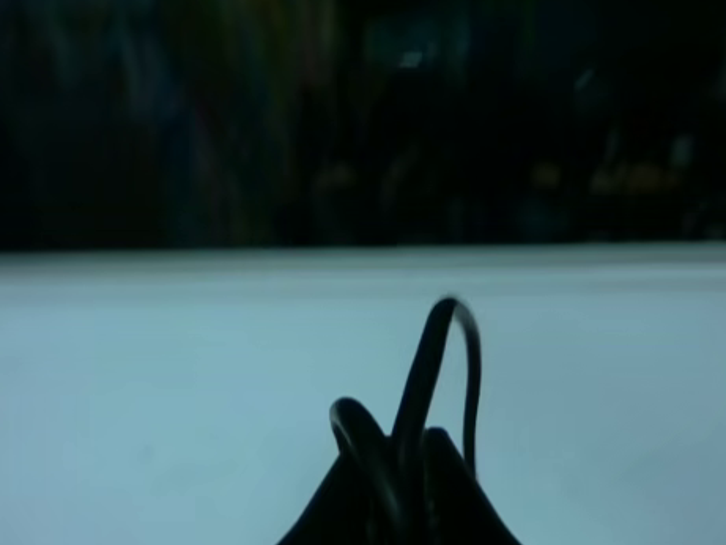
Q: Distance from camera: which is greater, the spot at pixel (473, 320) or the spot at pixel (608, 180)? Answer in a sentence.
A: My answer is the spot at pixel (608, 180).
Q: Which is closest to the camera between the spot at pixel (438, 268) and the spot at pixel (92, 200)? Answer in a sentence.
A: The spot at pixel (438, 268) is closer.
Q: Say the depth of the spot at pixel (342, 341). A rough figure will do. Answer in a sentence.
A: The camera is 20 inches from the spot at pixel (342, 341).
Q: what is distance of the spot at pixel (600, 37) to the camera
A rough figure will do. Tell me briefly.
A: Roughly 24 inches.
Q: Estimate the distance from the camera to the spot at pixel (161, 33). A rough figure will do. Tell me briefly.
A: Close to 26 inches.
